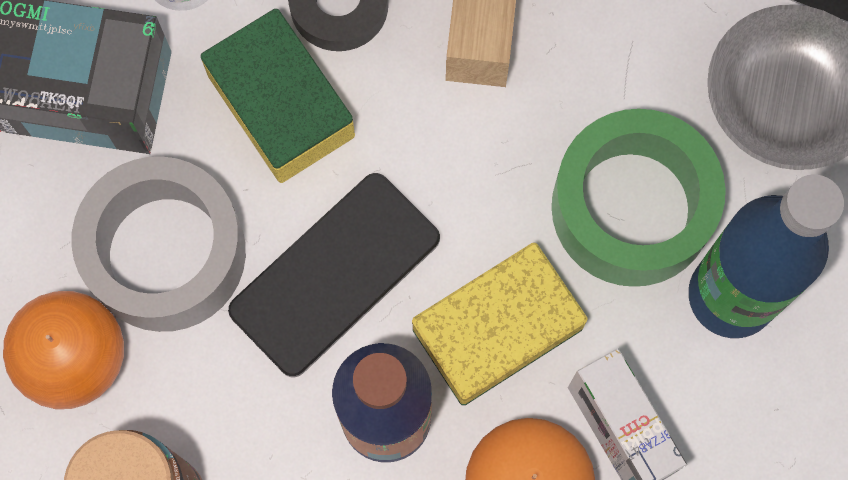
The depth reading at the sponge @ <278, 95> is one hundred five centimetres.
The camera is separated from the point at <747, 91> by one hundred nine centimetres.
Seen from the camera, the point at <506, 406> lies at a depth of one hundred four centimetres.
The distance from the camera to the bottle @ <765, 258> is ninety centimetres.
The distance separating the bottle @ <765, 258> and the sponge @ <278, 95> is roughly thirty-five centimetres.
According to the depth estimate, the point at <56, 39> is one hundred three centimetres from the camera.
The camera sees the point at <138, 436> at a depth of eighty-nine centimetres.
